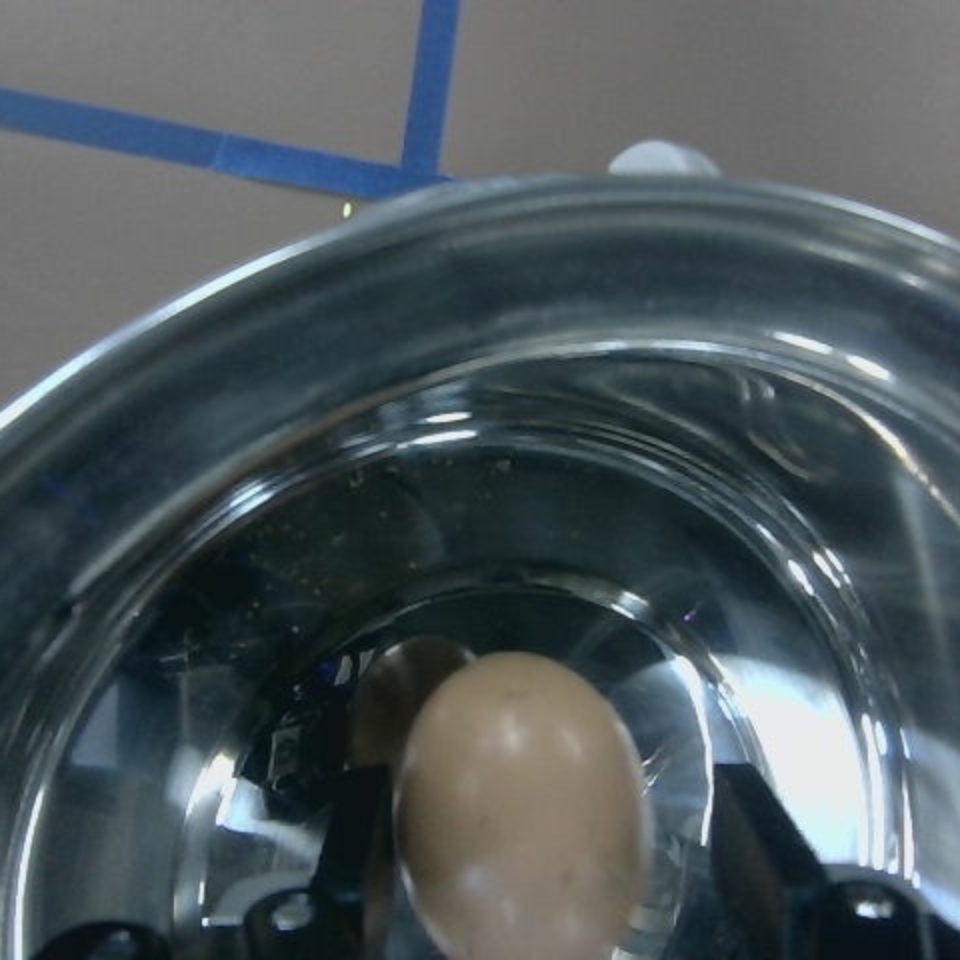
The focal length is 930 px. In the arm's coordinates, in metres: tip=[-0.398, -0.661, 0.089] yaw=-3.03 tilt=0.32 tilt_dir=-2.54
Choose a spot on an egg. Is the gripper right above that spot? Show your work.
Egg: pixel (523, 821)
Going straight down, the gripper lands at: (548, 815)
Offset right in the image ≈ -0.004 m
Offset up in the image ≈ -0.002 m
Image right, in the arm's axes = (cos(yaw), sin(yaw)) = (cos(-3.03), sin(-3.03)) = (-0.994, -0.111)
Image up, in the arm's axes = (-sin(yaw), cos(yaw)) = (0.111, -0.994)
Move = offset right * image right + offset up * image up = -0.004 * (-0.994, -0.111) + (-0.002) * (0.111, -0.994) = (0.004, 0.002) m
New position = tip + move = (-0.398, -0.661) + (0.004, 0.002) = (-0.394, -0.659) m
Length of the move = sqrt(0.004^2 + 0.002^2) = 0.004 m
Lined up (within 0.02 m)? 0.004 < 0.02, so yes
